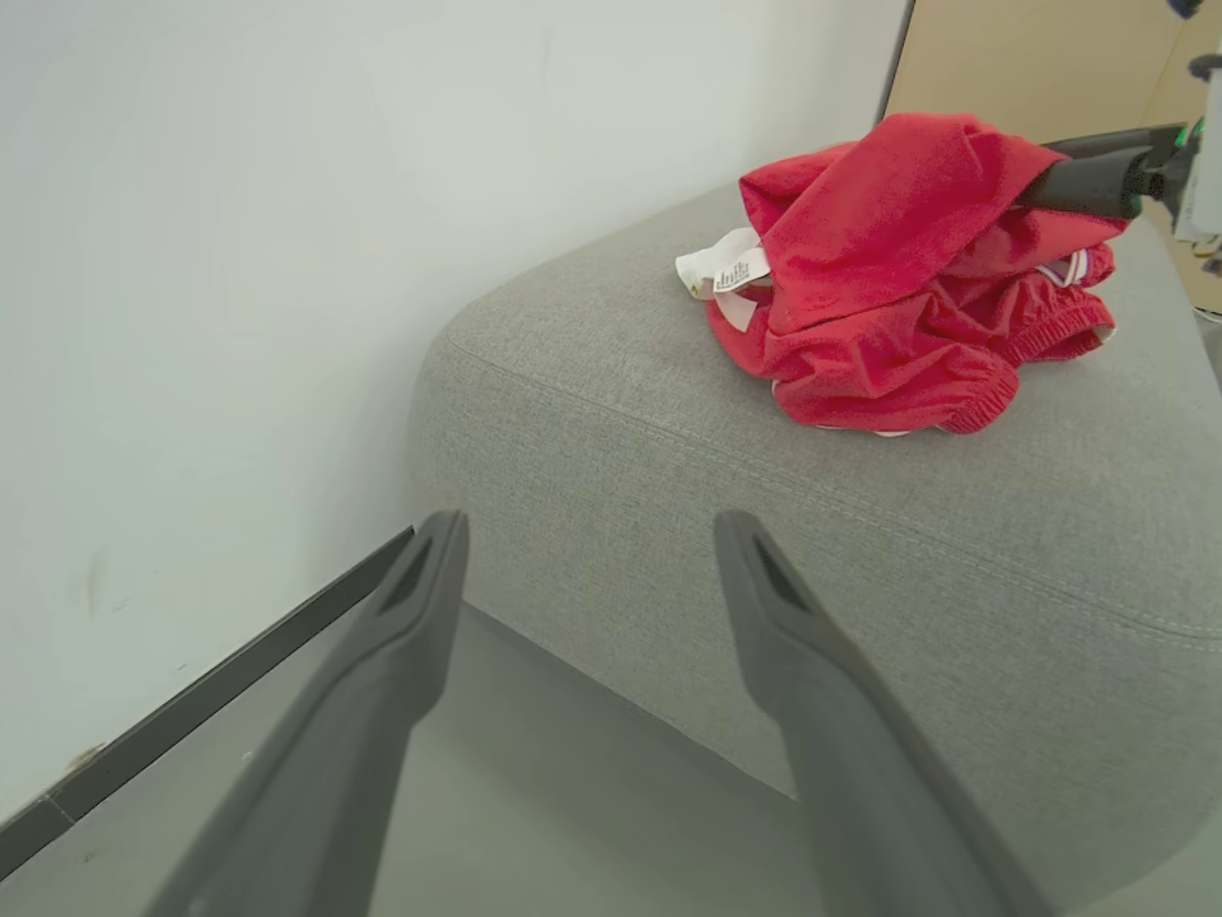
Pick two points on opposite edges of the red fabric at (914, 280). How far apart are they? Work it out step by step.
Real span ~ 14.9 cm
Endpoints: (900, 431), (931, 115)
Apparent span = sqrt((931 - 900)**2 + (431 - 115)**2) = 318 px
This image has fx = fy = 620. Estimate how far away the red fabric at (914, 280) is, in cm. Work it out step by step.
Distance from the camera = focal length * real span / apparent span = 620 * 14.9 / 318 = 29.1 cm
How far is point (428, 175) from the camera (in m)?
0.54
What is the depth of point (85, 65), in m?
0.32
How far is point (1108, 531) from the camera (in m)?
0.30
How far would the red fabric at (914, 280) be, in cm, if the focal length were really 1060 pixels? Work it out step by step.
Distance from the camera = focal length * real span / apparent span = 1060 * 14.9 / 318 = 49.7 cm
